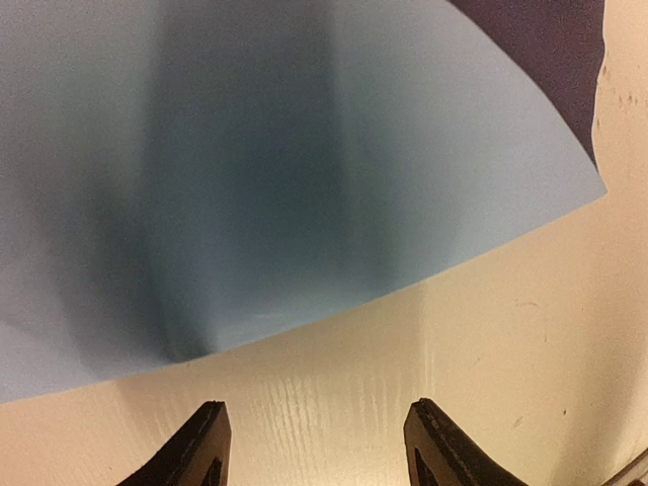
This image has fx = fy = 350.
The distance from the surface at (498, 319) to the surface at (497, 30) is 117 mm.
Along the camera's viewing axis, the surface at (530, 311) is 127 mm out.
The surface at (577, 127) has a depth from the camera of 120 mm.
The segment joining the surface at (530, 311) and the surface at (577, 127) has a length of 85 mm.
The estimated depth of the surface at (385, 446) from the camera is 125 mm.
